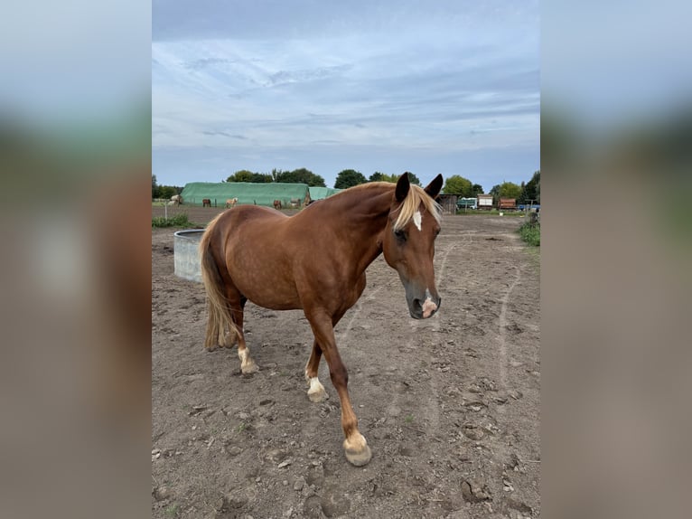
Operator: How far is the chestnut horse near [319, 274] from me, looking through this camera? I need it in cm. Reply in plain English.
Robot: The z-distance from the camera to the chestnut horse near [319, 274] is 268.7 centimetres.
